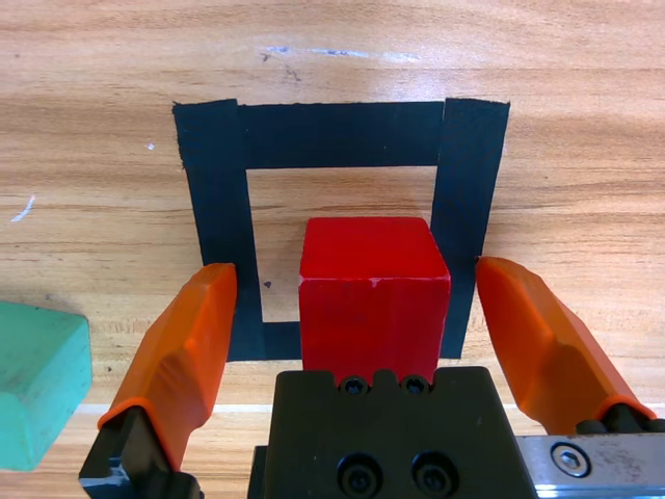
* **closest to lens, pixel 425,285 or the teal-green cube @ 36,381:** Pixel 425,285.
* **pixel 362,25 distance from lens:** 4 inches.
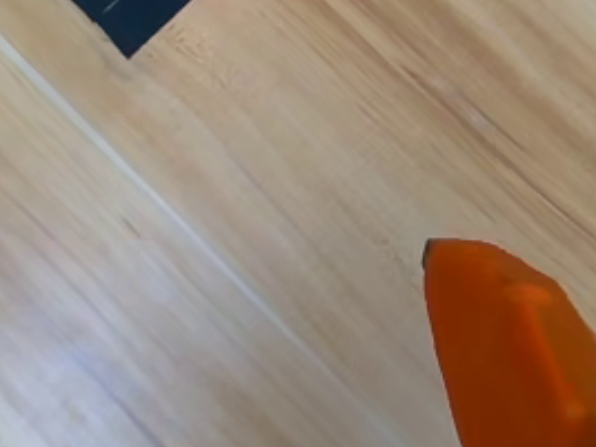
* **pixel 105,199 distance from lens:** 12 inches.
